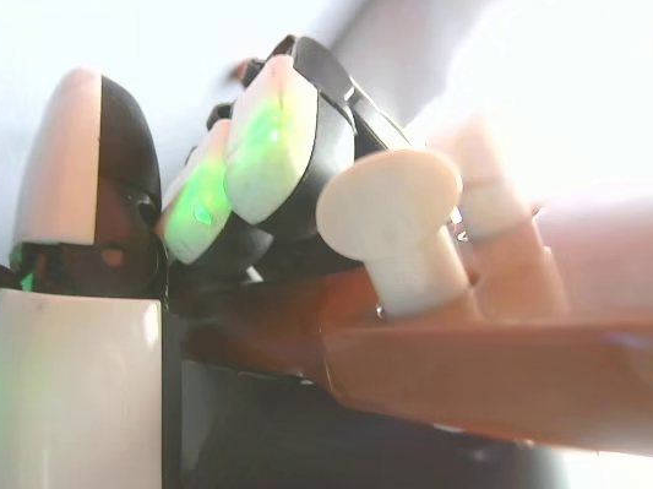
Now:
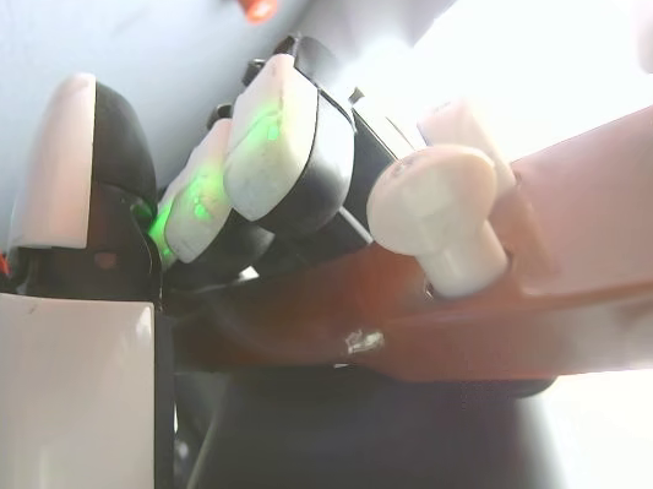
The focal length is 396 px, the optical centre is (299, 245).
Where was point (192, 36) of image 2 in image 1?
[197, 110]
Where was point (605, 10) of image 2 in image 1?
[584, 104]
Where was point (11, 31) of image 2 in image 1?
[25, 111]
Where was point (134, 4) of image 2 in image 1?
[144, 86]
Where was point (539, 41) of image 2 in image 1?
[523, 127]
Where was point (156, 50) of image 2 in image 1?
[161, 123]
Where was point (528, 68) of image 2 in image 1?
[513, 150]
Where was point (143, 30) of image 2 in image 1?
[151, 107]
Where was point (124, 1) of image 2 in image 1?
[135, 84]
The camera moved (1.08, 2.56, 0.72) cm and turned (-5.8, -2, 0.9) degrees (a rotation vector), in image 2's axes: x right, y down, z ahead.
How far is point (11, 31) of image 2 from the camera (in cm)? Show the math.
In image 1: (25, 111)
Lens distortion: small
Without the rotation = (25, 111) rotated by (5.8, 2, -0.9) degrees = (32, 73)
Parallax in y = 73 - 31 = 42 px
Pixels from centre = 73 - 245 = -172 px
Depth = (focal length * move down - pixels from centre * move ahead) / parallax = (396 * 2.56 - (-172) * 0.72) / 42 = (1013.76 - (-123.84)) / 42 = 1137.6 / 42 = 27.1 cm
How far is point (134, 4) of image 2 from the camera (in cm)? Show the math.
In image 1: (144, 86)
Lens distortion: small
Without the rotation = (144, 86) rotated by (5.8, 2, -0.9) degrees = (150, 42)
Parallax in y = 42 - 4 = 38 px
Pixels from centre = 42 - 245 = -203 px
Depth = (focal length * move down - pixels from centre * move ahead) / parallax = (396 * 2.56 - (-203) * 0.72) / 38 = (1013.76 - (-146.16)) / 38 = 1159.92 / 38 = 30.5 cm
